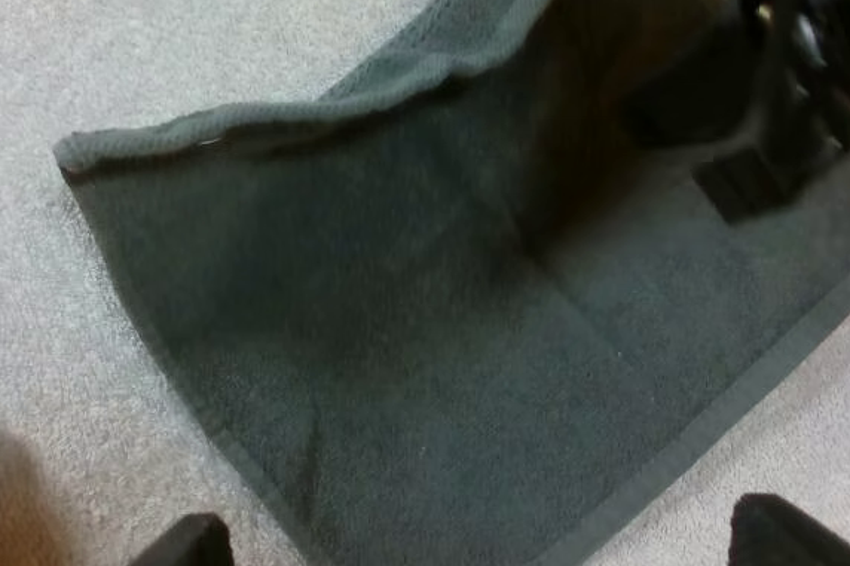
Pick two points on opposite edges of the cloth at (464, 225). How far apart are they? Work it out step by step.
Actual size ≈ 28.8 cm
Edge pixels: (217, 442), (709, 12)
Size in the image = sqrt((709 - 217)^2 + (442 - 12)^2) = 653 px
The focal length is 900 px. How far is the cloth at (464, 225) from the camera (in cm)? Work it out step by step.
Distance = focal length * actual size / size in the image = 900 * 28.8 / 653 = 39.7 cm
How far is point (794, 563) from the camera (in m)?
0.087
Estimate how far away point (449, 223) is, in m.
0.381
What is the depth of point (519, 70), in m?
0.398
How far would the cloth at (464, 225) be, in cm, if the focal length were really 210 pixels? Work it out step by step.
Distance = focal length * actual size / size in the image = 210 * 28.8 / 653 = 9.3 cm
